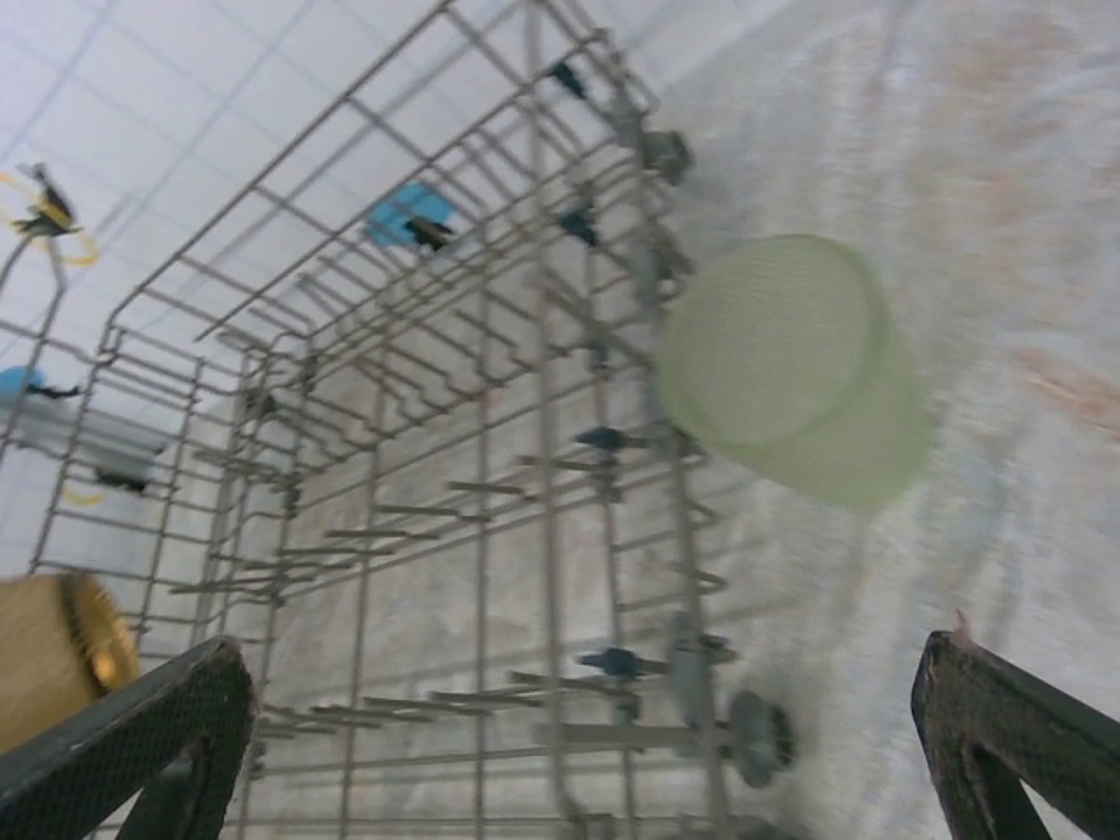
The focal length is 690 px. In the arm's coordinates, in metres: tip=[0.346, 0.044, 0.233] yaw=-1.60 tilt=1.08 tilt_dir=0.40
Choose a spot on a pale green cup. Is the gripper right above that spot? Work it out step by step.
Pale green cup: at (788, 368)
Going straight down, the gripper lands at: (954, 734)
Gap right in the image ≈ 0.000 m
Gap up in the image ≈ 0.101 m
Image right, in the arm's axes = (cos(yaw), sin(yaw)) = (cos(-1.60), sin(-1.60)) = (-0.029, -1.000)
Image up, in the arm's axes = (-sin(yaw), cos(yaw)) = (1.000, -0.029)
Move = gap right × image right + gap up × image up = 0.000 × (-0.029, -1.000) + 0.101 × (1.000, -0.029) = (0.101, -0.003) m
New position = tip + move = (0.346, 0.044) + (0.101, -0.003) = (0.447, 0.041) m
Distance to move = √(0.101² + (-0.003)²) = 0.101 m
Lined up (within 0.02 m)? 0.101 ≥ 0.02, so no
